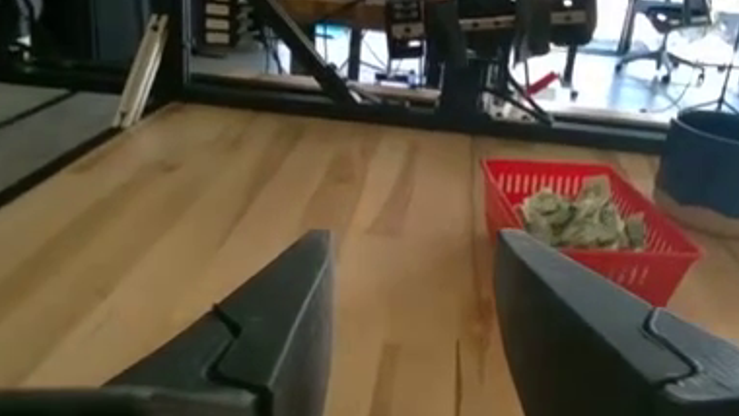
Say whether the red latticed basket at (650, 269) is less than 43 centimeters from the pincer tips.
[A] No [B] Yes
B
